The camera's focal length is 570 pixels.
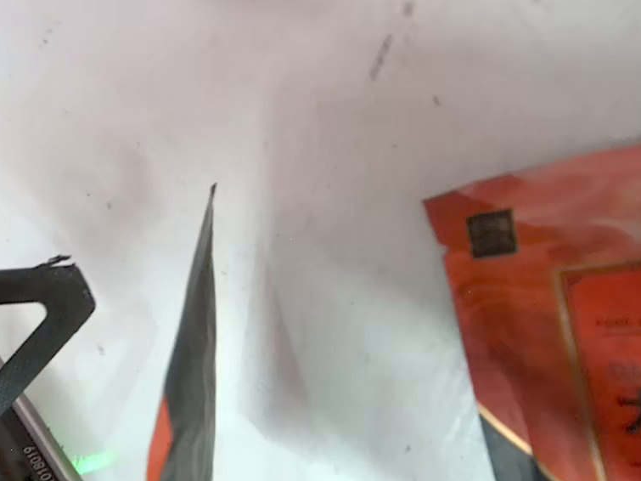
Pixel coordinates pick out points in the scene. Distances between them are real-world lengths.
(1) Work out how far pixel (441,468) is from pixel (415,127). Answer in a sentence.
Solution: The distance of pixel (441,468) from pixel (415,127) is about 7.5 cm.
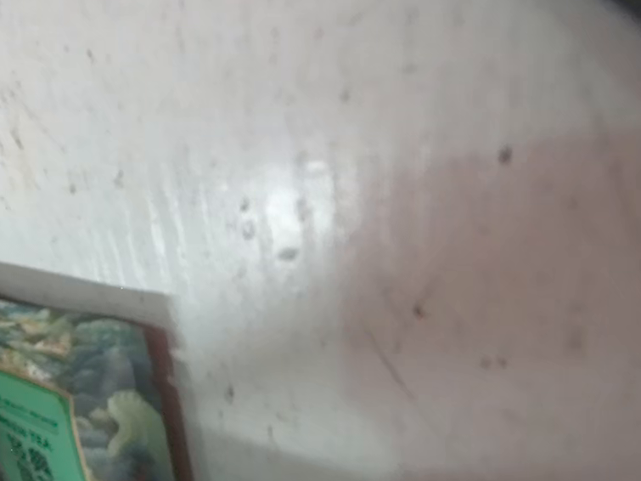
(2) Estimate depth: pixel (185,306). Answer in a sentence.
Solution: Seen from the camera, pixel (185,306) lies at a depth of 8.6 cm.
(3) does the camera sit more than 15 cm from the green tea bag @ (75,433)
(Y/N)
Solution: N
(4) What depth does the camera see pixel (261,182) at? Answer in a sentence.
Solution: From the viewpoint of this photo, pixel (261,182) is 7.2 cm away.
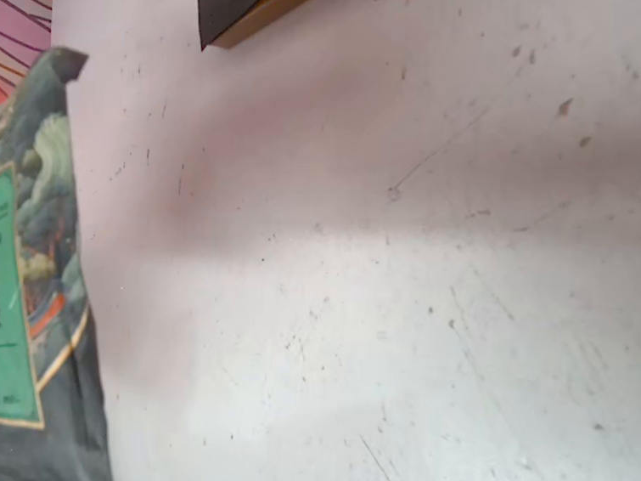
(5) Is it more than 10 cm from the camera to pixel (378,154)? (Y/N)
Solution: Y
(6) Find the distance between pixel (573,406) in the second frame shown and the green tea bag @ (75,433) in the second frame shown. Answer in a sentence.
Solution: Going straight from pixel (573,406) in the second frame shown to the green tea bag @ (75,433) in the second frame shown covers 8.6 cm.
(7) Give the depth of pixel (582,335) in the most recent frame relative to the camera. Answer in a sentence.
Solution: The z-distance from the camera to pixel (582,335) in the most recent frame is 15.3 cm.
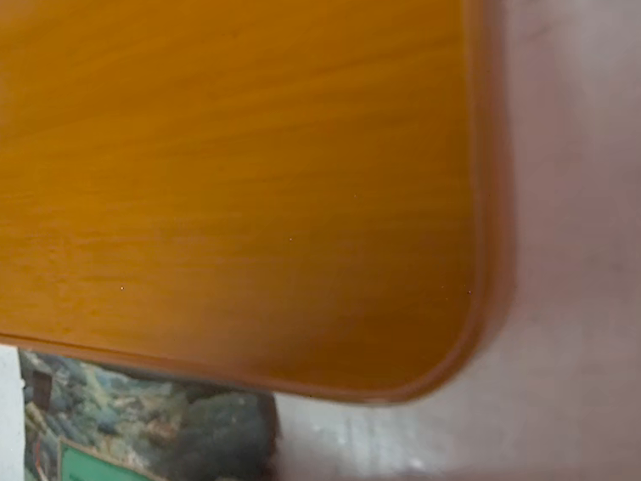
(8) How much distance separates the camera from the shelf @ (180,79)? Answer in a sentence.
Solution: Looking through the camera, the shelf @ (180,79) is about 9.1 cm away.
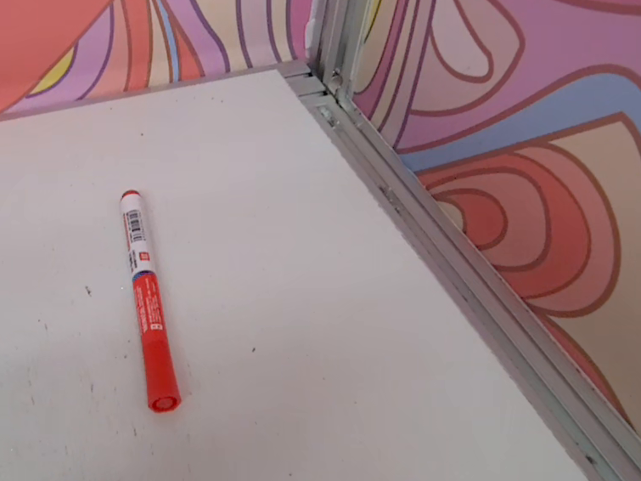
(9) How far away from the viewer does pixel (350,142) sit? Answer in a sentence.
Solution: Judging by eye, pixel (350,142) is 47.6 cm from the camera.
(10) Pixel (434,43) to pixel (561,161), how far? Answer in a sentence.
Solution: A string stretched from pixel (434,43) to pixel (561,161) would measure 12.4 cm.
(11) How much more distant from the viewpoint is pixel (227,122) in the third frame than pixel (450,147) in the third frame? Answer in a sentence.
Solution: The front-to-back separation from pixel (450,147) in the third frame back to pixel (227,122) in the third frame is 10.5 cm.
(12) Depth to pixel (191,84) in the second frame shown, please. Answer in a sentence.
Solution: The range from the camera to pixel (191,84) in the second frame shown is 6.9 cm.
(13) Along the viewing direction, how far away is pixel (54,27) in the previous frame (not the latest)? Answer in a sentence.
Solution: In camera coordinates, pixel (54,27) in the previous frame (not the latest) has a depth of 10.5 cm.
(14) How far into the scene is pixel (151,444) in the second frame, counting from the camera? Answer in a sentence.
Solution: Measured from the camera, pixel (151,444) in the second frame is 9.8 cm away.
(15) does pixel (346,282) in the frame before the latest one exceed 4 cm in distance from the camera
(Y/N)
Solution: Y
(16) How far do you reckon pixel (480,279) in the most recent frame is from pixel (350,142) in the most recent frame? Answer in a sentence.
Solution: The 3D distance between pixel (480,279) in the most recent frame and pixel (350,142) in the most recent frame comes to 14.1 cm.
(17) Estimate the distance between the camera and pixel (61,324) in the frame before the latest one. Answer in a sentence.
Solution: The z-distance from the camera to pixel (61,324) in the frame before the latest one is 11.2 cm.
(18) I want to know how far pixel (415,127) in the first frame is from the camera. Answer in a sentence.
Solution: Pixel (415,127) in the first frame appears at a camera distance of 13.9 cm.
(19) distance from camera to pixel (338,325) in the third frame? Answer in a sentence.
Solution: The depth of pixel (338,325) in the third frame is 21.4 cm.
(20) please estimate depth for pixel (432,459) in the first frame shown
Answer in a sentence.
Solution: Measured from the camera, pixel (432,459) in the first frame shown is 14.8 cm away.
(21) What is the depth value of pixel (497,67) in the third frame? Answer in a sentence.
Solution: Pixel (497,67) in the third frame sits 17.2 cm from the camera.
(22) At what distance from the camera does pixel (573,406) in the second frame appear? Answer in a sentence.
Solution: Judging by eye, pixel (573,406) in the second frame is 7.1 cm from the camera.
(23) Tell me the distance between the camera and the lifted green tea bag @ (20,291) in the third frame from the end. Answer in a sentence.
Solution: The lifted green tea bag @ (20,291) in the third frame from the end appears at a camera distance of 10.7 cm.
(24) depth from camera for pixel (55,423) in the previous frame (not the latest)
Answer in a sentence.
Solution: Measured from the camera, pixel (55,423) in the previous frame (not the latest) is 11.6 cm away.
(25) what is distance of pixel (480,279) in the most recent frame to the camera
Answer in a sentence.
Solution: The picture puts pixel (480,279) in the most recent frame at a depth of 41.1 cm.
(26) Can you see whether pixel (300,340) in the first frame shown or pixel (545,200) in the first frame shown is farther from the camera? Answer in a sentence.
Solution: For pixel (300,340) in the first frame shown versus pixel (545,200) in the first frame shown, the deeper object is pixel (300,340) in the first frame shown.
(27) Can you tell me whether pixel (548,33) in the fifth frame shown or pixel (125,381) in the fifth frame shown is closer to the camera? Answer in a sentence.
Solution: Of pixel (548,33) in the fifth frame shown and pixel (125,381) in the fifth frame shown, the camera is closer to pixel (125,381) in the fifth frame shown.
